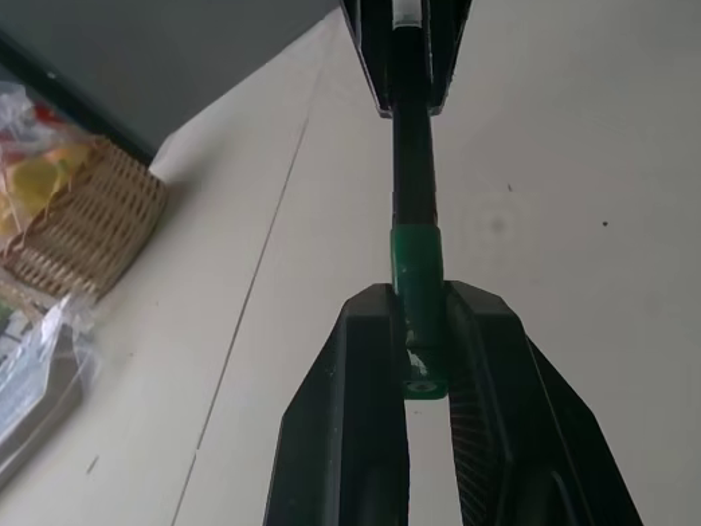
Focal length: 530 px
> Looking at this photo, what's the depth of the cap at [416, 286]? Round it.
approximately 4 inches
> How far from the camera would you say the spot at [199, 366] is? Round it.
approximately 13 inches
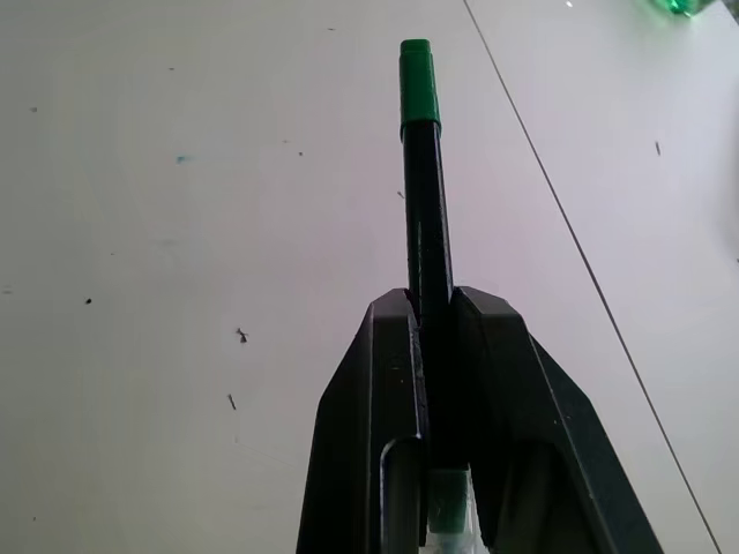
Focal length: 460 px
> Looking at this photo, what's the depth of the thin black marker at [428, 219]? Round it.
approximately 4 inches
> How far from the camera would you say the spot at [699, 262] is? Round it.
approximately 12 inches
